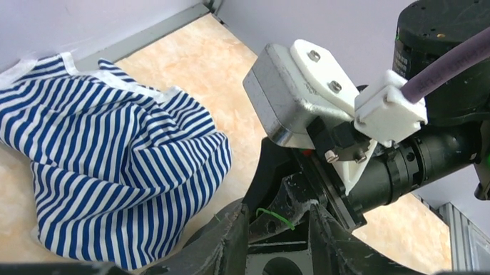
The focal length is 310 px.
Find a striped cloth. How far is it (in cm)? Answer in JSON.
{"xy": [123, 145], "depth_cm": 31.3}
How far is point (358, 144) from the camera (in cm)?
12.0
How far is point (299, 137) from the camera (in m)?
0.131
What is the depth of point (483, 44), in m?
0.087
